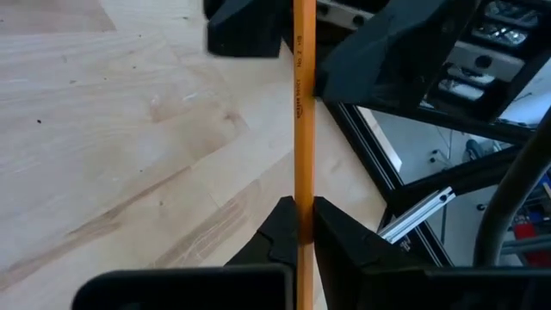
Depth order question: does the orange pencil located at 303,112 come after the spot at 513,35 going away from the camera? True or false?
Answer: False
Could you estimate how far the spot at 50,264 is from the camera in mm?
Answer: 157 mm
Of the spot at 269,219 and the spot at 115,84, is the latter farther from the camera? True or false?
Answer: True
